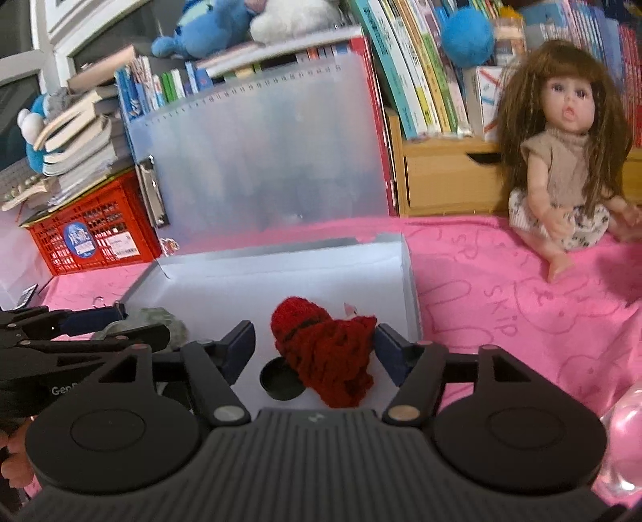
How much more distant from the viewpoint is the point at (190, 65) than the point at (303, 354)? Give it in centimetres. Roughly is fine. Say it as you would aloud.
Fourteen centimetres.
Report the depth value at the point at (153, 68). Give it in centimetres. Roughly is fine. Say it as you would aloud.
Thirty centimetres.
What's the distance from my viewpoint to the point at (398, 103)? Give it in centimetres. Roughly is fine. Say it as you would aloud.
Thirty-four centimetres.
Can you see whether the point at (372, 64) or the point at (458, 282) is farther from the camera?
The point at (372, 64).
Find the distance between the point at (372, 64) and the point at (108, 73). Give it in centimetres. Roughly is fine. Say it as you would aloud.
Thirty-nine centimetres.
